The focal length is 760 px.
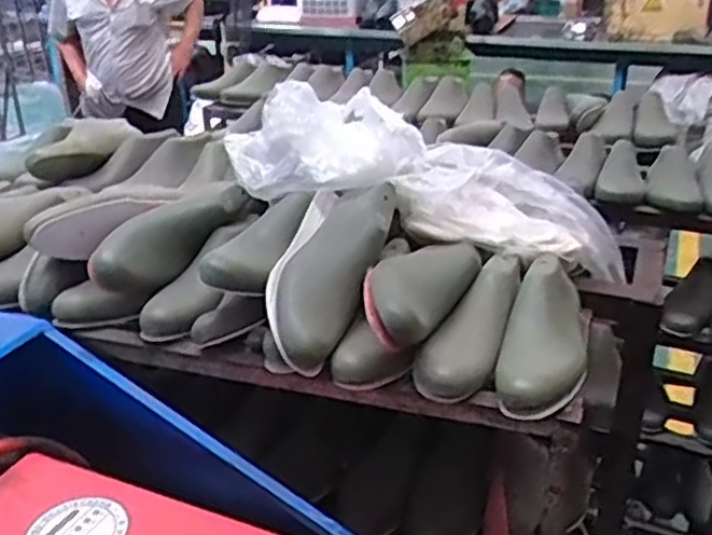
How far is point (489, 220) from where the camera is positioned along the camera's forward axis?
3.309 feet

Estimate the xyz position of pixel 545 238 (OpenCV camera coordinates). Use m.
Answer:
(0.254, -0.038, 1.018)

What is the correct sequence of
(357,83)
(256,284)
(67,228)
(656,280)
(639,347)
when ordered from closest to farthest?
(256,284) → (67,228) → (656,280) → (639,347) → (357,83)

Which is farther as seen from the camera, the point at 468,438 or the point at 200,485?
the point at 468,438

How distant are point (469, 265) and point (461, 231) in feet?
0.318

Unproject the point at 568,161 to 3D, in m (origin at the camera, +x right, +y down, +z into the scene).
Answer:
(0.455, -0.228, 1.630)

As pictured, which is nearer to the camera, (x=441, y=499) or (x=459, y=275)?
(x=459, y=275)

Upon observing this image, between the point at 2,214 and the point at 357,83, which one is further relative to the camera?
the point at 357,83

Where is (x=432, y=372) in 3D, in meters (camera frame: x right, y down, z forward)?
(0.081, 0.112, 0.807)

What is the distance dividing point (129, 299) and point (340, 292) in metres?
0.302

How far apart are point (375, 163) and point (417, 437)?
388 mm

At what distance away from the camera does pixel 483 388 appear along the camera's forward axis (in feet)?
2.736

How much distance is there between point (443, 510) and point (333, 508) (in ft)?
0.532

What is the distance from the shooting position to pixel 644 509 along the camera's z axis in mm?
1631

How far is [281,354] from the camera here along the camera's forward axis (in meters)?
0.840

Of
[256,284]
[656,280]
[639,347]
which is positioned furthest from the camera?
[639,347]

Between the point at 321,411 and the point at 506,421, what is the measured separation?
34.8cm

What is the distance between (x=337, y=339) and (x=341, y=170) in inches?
10.24

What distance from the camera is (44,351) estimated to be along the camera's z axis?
949mm

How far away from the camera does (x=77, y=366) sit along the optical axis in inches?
37.23

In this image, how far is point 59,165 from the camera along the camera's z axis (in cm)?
132.3

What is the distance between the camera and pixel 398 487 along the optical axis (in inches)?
43.38

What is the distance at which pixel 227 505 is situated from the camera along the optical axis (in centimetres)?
90.6
